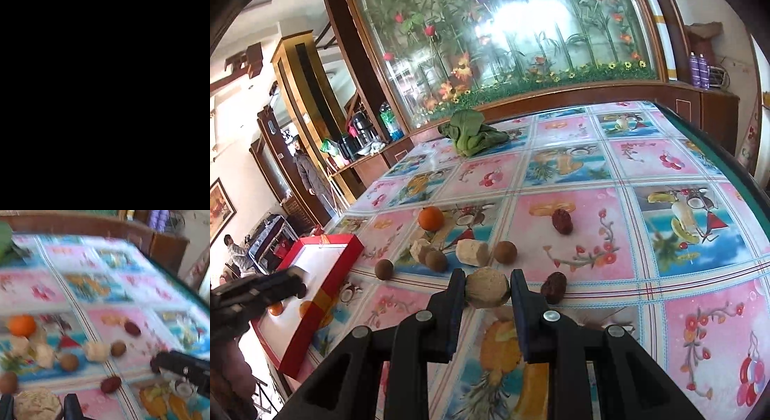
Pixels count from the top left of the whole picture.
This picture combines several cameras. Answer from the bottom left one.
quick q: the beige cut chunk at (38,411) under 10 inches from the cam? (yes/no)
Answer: Yes
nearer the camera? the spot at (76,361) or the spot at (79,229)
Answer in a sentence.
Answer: In this photo, of the spot at (76,361) and the spot at (79,229), the one closer to the camera is the spot at (76,361).
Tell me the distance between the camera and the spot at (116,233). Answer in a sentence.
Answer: The camera is separated from the spot at (116,233) by 60.6 inches.
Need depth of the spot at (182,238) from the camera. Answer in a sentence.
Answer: The range from the camera to the spot at (182,238) is 65.2 inches.
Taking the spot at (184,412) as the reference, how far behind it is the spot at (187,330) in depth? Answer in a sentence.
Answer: The depth gap between the spot at (184,412) and the farther spot at (187,330) is 6.7 inches.
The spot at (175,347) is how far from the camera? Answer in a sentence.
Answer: Looking through the camera, the spot at (175,347) is about 14.1 inches away.
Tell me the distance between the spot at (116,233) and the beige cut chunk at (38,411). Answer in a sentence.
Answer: The Euclidean distance from the spot at (116,233) to the beige cut chunk at (38,411) measures 62.1 inches.
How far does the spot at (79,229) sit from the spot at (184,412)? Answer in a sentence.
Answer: Between the spot at (184,412) and the spot at (79,229), the distance is 53.0 inches.
